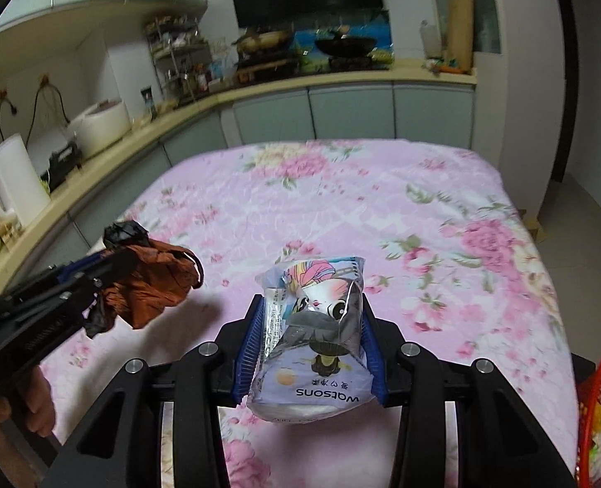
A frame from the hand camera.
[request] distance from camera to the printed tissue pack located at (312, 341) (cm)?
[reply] 8.6 centimetres
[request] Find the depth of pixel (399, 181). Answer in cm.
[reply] 31.5 centimetres
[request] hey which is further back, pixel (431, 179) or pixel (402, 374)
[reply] pixel (431, 179)
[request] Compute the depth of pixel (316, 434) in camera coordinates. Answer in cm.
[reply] 12.8 centimetres
